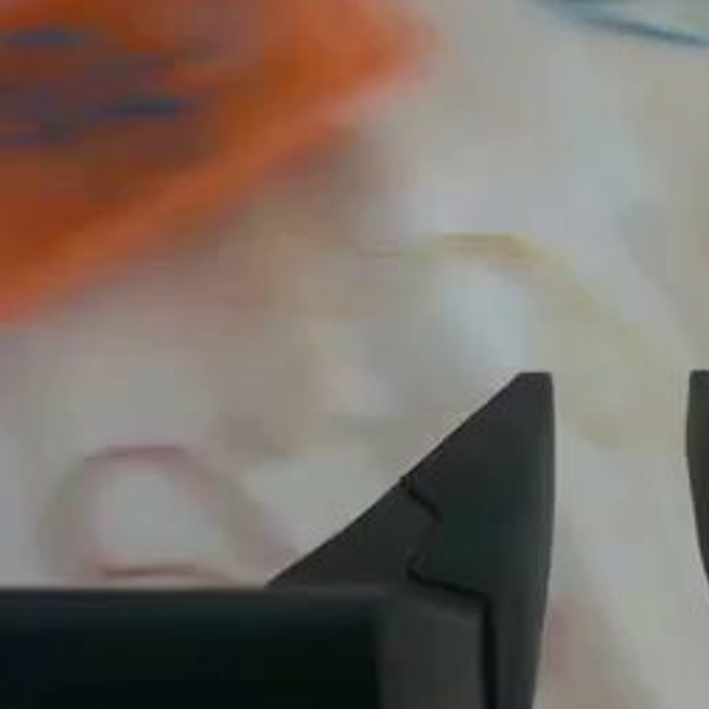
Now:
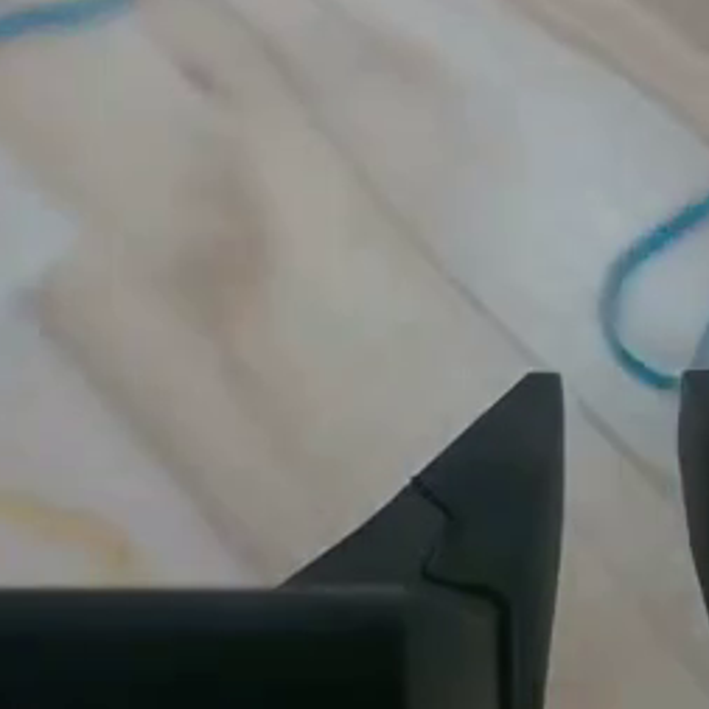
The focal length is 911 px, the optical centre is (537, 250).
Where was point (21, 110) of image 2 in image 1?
[599, 81]
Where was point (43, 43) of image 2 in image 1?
[617, 43]
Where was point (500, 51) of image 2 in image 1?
out of view
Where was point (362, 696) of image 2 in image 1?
on the gripper
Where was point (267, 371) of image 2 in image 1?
out of view
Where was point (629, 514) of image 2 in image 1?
out of view
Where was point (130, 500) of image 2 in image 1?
[639, 344]
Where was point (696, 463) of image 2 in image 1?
on the gripper
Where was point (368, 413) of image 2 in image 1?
out of view
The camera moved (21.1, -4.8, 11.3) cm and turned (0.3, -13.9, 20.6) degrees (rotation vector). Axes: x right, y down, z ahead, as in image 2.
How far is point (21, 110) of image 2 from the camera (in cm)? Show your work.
Match in image 1: (599, 81)
Lens distortion: small
With the camera's turn undone = (599, 81) rotated by (-0.3, 13.9, -20.6) degrees = (757, 28)
Shift in x = 757 - 21 = 736 px
Pixels from centre = 757 - 537 = 220 px
Depth = (focal length * move right - pixels from centre * move ahead) / shift = (911 * 21.1 - 220 * 11.3) / 736 = (19222.1 - 2486) / 736 = 16736.1 / 736 = 22.7 cm
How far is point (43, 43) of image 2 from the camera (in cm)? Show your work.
Match in image 1: (617, 43)
Lens distortion: small
With the camera's turn undone = (617, 43) rotated by (-0.3, 13.9, -20.6) degrees = (761, -17)
Shift in x = 761 - 43 = 718 px
Pixels from centre = 761 - 537 = 224 px
Depth = (focal length * move right - pixels from centre * move ahead) / shift = (911 * 21.1 - 224 * 11.3) / 718 = (19222.1 - 2531.2) / 718 = 16690.9 / 718 = 23.2 cm
